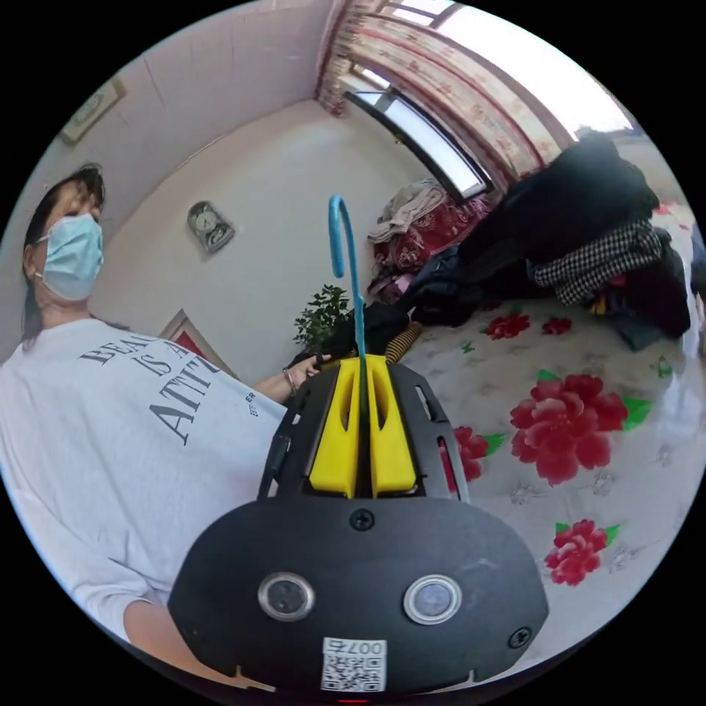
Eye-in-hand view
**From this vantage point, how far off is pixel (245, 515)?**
Approximately 0.044 m.

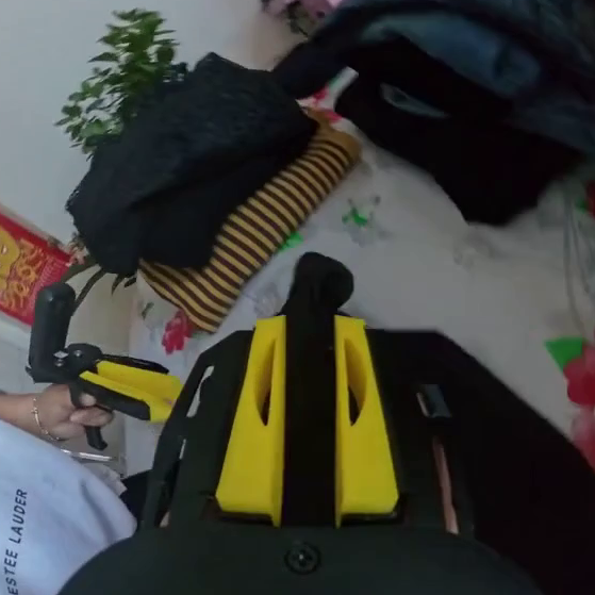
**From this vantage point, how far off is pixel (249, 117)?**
Approximately 0.317 m.

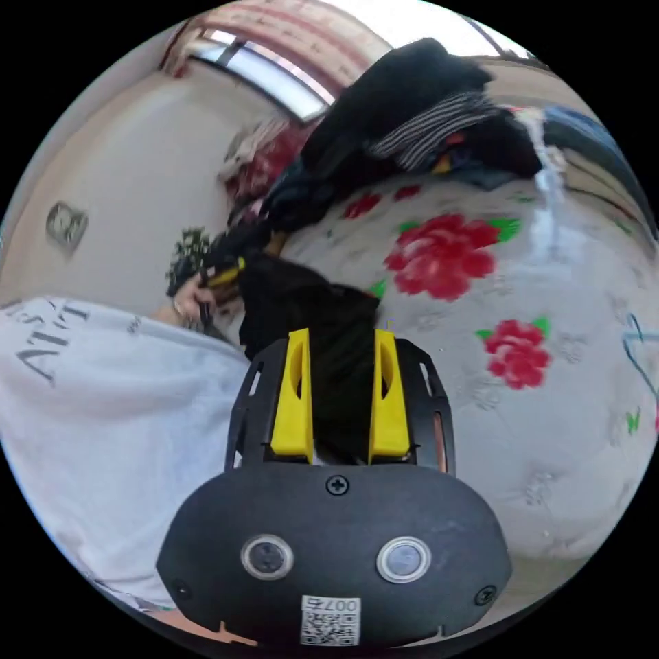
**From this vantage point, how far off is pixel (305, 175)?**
Approximately 0.679 m.

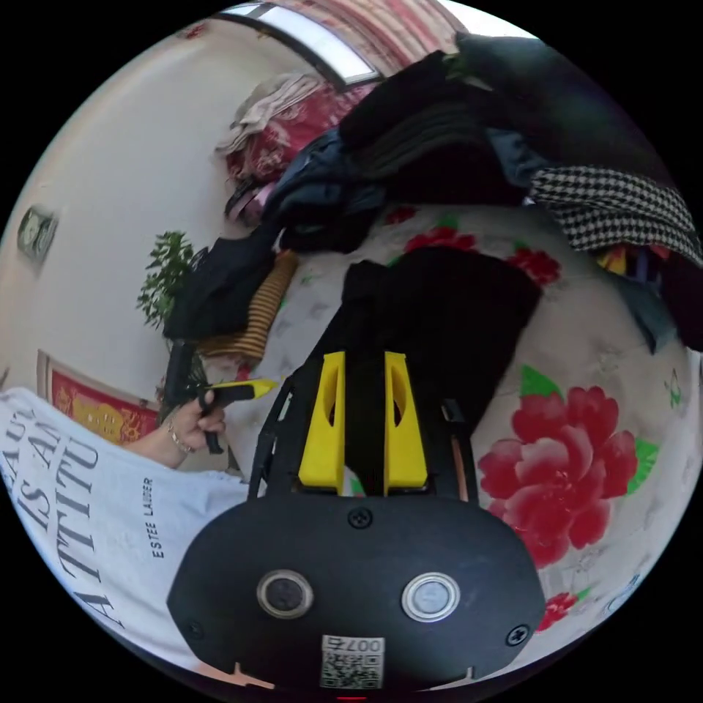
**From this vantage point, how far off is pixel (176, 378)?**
Approximately 0.275 m.

